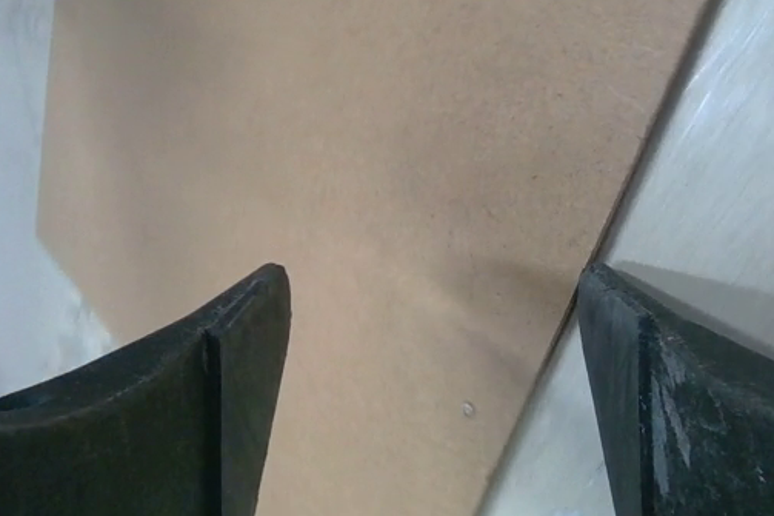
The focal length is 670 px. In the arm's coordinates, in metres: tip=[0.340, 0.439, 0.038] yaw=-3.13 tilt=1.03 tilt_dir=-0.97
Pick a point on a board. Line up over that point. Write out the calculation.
Board: at (362, 60)
Where the gripper would land: (502, 263)
Offset right in the image ≈ -0.048 m
Offset up in the image ≈ 0.054 m
Image right, in the arm's axes = (cos(yaw), sin(yaw)) = (cos(-3.13), sin(-3.13)) = (-1.000, -0.012)
Image up, in the arm's axes = (-sin(yaw), cos(yaw)) = (0.012, -1.000)
Move = offset right · image right + offset up · image up = -0.048 · (-1.000, -0.012) + 0.054 · (0.012, -1.000) = (0.049, -0.053) m
Goal = tip + move = (0.340, 0.439) + (0.049, -0.053) = (0.389, 0.386) m
Distance to move = √(0.049² + (-0.053)²) = 0.072 m
Lined up to begin with (within 0.02 m)? 0.072 ≥ 0.02, so no
